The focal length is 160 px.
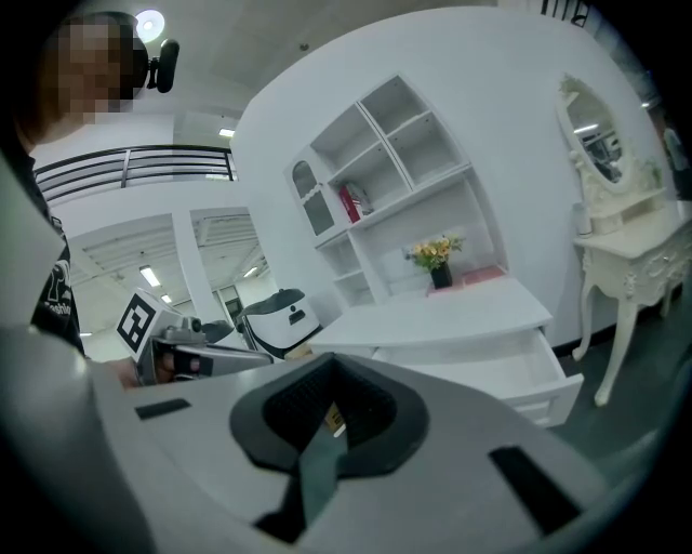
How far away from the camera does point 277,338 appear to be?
1.14 m

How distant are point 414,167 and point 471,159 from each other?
0.39 m

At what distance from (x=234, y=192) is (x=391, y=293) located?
2.28m

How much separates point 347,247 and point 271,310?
745 millimetres

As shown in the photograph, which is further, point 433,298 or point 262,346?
point 262,346

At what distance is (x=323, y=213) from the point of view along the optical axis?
100.0 cm

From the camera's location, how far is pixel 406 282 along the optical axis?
1043 mm

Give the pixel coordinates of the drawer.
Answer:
[487,367]

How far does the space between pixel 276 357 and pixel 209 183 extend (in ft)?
7.18

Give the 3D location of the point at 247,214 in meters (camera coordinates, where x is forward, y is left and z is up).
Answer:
(2.121, 1.362, 0.902)

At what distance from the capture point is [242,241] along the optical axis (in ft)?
11.10

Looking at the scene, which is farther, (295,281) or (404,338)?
(295,281)

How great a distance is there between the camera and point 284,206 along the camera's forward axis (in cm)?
151.6

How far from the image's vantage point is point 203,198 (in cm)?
151.1

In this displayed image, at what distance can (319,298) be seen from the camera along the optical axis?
158.1 cm

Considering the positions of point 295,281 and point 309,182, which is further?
point 295,281

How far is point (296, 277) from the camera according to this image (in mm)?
1700

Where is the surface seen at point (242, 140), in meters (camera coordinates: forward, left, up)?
(1.702, 1.377, 1.928)
